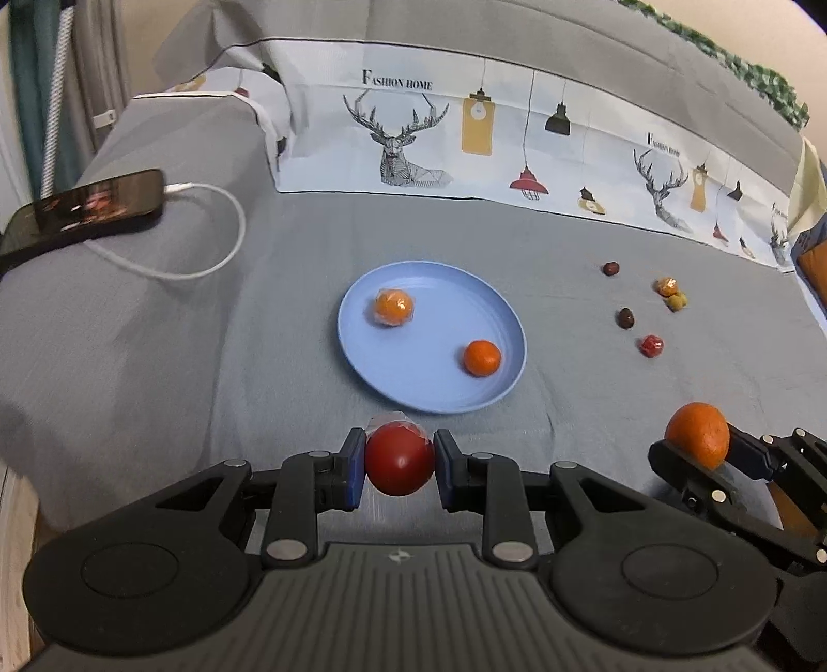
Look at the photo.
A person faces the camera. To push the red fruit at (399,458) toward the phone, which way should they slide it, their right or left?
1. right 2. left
1

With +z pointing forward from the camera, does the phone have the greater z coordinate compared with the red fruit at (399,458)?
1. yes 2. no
1

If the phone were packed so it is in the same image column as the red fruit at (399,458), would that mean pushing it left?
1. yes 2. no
2

